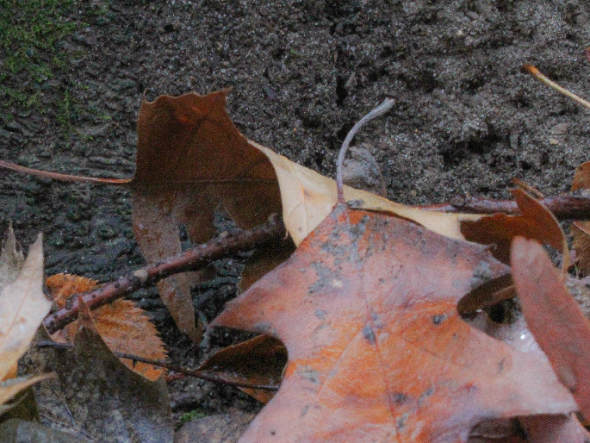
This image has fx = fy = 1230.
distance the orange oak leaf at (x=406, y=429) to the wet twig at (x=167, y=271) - 7 centimeters
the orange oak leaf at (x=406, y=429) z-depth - 18 centimeters
